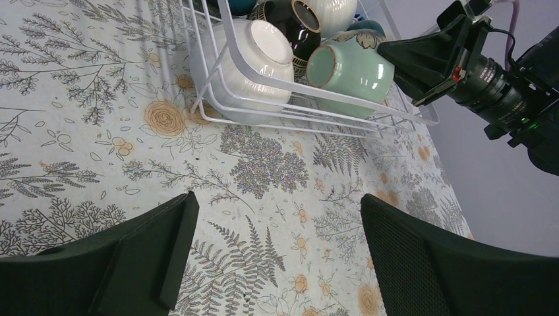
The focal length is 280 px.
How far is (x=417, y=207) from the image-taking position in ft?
1.829

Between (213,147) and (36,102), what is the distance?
0.146 meters

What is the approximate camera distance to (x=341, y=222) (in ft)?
1.272

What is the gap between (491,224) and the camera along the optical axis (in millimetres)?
723

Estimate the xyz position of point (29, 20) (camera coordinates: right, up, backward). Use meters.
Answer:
(-0.205, 0.115, -0.230)

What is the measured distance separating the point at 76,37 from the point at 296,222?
0.931 feet

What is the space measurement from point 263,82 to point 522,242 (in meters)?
0.794

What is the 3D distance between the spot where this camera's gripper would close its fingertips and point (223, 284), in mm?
143

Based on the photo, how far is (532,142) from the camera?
32.3 cm

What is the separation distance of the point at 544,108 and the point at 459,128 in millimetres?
489

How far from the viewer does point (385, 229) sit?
11.3 cm

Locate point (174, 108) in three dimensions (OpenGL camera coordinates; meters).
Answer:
(-0.108, 0.053, -0.286)

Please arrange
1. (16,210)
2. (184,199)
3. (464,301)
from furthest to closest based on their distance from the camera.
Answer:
(16,210) > (184,199) > (464,301)

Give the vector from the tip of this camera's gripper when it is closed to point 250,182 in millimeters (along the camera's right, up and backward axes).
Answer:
(-31, -4, -164)

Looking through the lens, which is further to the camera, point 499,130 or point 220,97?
point 499,130

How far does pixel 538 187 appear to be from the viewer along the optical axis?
0.661 m

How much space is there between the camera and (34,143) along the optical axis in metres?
0.200

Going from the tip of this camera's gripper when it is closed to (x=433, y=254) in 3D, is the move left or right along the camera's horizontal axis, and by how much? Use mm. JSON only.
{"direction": "right", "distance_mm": 44}

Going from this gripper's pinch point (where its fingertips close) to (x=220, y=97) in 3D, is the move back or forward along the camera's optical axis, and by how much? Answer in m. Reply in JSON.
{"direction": "forward", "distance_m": 0.112}

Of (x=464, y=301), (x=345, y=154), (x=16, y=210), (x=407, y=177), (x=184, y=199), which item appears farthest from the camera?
(x=407, y=177)

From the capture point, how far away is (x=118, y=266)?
0.254 feet

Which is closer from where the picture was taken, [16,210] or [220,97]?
[16,210]

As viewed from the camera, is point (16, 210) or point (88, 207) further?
point (88, 207)

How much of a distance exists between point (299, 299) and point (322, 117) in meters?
0.267

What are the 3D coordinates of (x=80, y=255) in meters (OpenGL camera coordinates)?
(-0.047, -0.022, -0.066)

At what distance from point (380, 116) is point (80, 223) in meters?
0.553

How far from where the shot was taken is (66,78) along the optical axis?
0.231 m
